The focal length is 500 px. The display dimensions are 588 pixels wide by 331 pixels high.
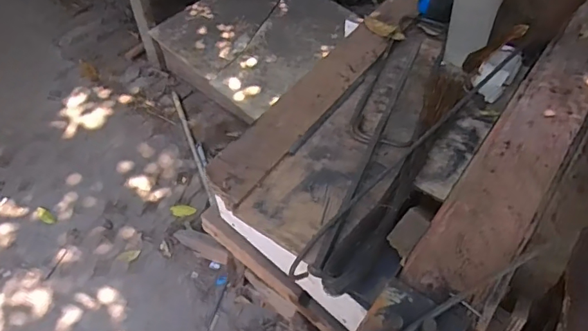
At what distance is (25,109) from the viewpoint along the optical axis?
70.95 inches

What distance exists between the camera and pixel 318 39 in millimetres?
1679

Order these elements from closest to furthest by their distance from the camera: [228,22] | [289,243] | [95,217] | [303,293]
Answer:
[289,243]
[303,293]
[95,217]
[228,22]

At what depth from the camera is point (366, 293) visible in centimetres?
62.4

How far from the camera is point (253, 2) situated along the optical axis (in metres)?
1.82

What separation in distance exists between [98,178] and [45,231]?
0.23 meters

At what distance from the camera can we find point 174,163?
168.2cm

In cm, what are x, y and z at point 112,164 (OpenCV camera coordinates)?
(-61.7, -0.3, 168.7)

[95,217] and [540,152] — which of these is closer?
[540,152]

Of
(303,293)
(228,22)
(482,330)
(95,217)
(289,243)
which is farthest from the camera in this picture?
(228,22)

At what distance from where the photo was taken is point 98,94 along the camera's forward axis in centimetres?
184.9

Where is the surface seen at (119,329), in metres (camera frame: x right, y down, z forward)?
(-0.486, 0.457, 1.384)

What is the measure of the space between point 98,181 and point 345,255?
1235 millimetres

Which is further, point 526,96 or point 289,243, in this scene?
point 526,96

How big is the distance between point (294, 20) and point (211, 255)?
0.86 metres

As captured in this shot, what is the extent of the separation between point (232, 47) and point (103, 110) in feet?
1.76

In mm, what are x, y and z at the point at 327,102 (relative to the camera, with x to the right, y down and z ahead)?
(57, -106, 836)

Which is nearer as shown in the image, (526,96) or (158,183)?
(526,96)

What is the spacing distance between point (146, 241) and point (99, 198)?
0.24m

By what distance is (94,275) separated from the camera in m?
1.47

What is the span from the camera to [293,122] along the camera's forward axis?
810mm

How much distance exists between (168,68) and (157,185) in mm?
500

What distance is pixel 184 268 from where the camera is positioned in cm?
146.7
